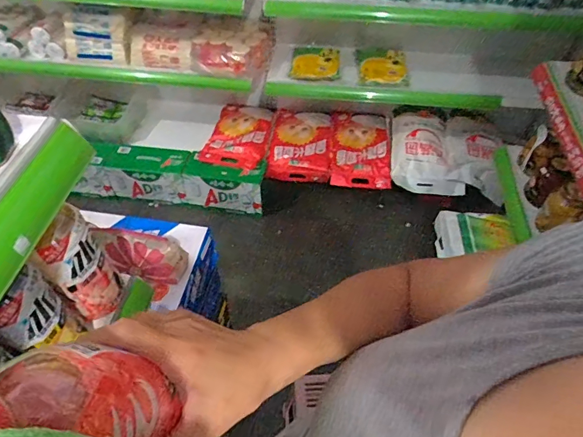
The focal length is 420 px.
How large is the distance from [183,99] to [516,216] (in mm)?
1653

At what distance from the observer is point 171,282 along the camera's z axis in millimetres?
896

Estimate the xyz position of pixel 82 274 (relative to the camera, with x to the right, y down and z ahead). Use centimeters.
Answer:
(-27.4, 7.3, 55.6)

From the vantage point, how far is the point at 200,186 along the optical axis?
187.2cm

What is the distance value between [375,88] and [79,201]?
4.932 feet

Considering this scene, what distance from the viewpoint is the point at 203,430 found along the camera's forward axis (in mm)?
258

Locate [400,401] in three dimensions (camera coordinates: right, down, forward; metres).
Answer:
(0.073, 0.122, 0.282)

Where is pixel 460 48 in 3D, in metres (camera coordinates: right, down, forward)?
(0.618, -0.622, 1.545)

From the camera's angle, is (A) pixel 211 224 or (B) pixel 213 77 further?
(A) pixel 211 224

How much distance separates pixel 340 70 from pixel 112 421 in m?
1.648

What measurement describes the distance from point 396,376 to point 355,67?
1519 mm

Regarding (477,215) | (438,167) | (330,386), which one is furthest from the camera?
(438,167)

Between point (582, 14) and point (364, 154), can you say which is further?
point (364, 154)

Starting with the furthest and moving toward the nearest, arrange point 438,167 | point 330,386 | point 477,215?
point 438,167, point 477,215, point 330,386

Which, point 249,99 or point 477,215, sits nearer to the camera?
point 477,215

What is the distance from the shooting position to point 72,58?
1.769 metres

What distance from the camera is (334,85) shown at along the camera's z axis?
1632 millimetres

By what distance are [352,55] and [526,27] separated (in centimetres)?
60.2

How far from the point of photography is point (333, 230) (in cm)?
201.1

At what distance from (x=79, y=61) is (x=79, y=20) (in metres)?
0.158

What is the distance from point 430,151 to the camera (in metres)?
1.867

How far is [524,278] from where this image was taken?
0.927 ft

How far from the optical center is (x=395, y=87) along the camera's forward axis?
1.603 m
